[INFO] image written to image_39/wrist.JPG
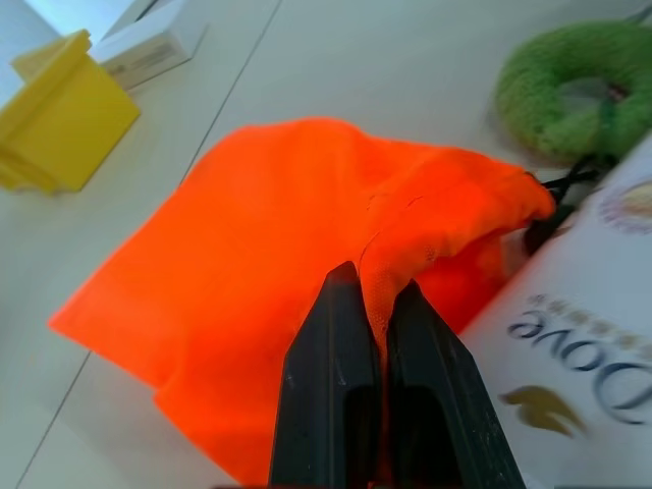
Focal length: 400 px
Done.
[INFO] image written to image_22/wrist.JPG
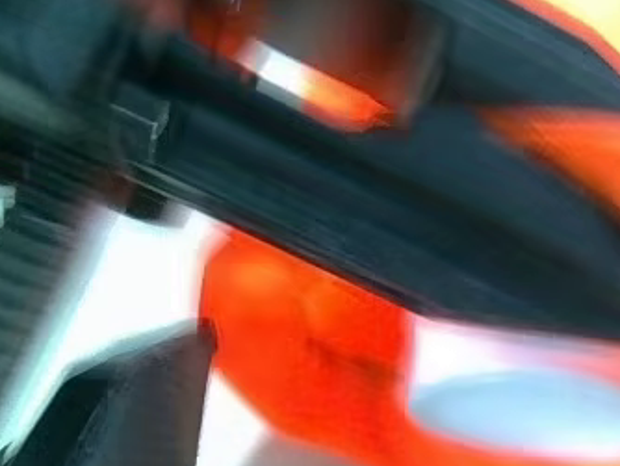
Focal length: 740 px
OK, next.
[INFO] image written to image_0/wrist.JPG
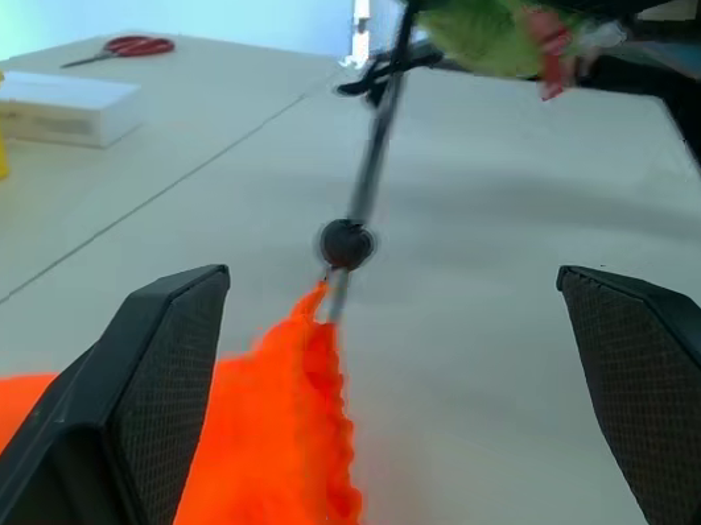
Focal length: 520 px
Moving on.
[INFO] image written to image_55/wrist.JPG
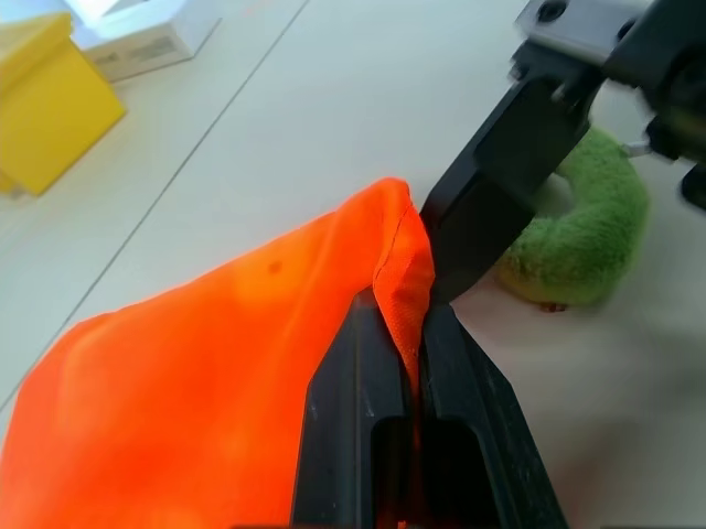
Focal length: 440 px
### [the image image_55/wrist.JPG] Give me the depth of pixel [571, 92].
10.7 cm

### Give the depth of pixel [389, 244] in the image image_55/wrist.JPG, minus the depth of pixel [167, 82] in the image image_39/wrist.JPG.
-33.2 cm

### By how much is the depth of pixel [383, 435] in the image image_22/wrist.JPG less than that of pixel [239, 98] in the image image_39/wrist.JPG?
18.9 cm

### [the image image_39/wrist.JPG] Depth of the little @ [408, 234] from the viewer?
7.9 cm

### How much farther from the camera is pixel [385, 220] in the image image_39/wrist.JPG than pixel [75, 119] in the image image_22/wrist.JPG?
2.1 cm

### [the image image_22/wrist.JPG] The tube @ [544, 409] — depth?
9.2 cm

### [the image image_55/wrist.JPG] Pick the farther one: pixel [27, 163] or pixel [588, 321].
pixel [27, 163]

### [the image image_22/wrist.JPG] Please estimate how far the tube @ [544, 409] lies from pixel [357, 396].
4.2 cm

